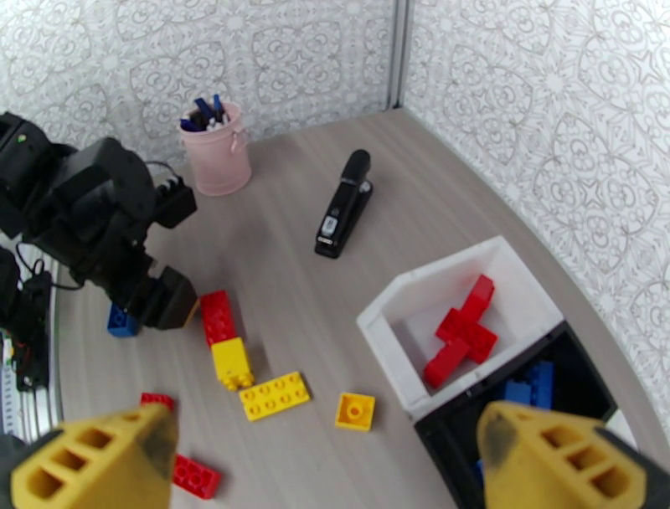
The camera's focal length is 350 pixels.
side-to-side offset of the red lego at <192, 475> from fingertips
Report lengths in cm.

Left: 13.1 centimetres.

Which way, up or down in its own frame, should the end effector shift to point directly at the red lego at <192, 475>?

Down.

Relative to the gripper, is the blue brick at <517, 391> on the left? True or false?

False.

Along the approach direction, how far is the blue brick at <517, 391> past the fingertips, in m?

0.141 metres.

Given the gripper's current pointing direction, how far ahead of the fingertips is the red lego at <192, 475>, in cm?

7.6 centimetres.

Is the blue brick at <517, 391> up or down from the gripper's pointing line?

Down.

